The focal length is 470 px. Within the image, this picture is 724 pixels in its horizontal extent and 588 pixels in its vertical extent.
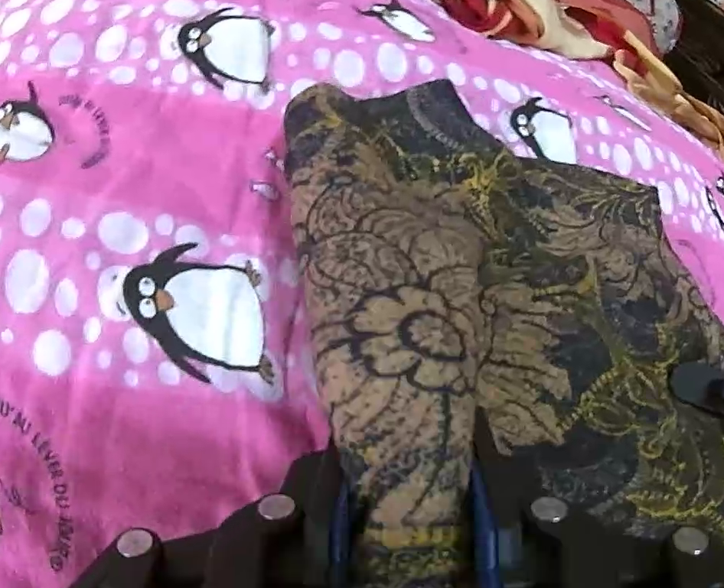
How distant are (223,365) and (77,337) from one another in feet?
0.16

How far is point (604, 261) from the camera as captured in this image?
0.19 metres

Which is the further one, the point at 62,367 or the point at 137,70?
the point at 137,70

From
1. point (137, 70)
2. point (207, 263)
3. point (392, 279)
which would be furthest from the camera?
point (137, 70)

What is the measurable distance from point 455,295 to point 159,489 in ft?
0.32

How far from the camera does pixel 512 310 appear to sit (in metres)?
0.16

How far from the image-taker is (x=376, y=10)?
9.89 inches

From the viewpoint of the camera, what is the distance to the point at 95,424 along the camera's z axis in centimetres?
11.6

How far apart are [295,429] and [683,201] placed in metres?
0.31

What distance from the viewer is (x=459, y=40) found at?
0.872ft

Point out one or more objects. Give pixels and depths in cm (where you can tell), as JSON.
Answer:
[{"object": "pink penguin blanket", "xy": [44, 204], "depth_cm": 13.9}, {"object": "dark floral garment", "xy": [487, 265]}]

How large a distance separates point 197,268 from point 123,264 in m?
0.03

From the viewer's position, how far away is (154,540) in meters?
0.07

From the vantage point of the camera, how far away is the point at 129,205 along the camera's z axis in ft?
0.51

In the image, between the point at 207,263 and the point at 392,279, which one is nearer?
the point at 392,279

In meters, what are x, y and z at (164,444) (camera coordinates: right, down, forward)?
(-0.058, 0.043, 0.123)

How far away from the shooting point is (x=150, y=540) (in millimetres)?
68

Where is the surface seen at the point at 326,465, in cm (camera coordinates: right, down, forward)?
(-0.8, 3.6, 9.4)
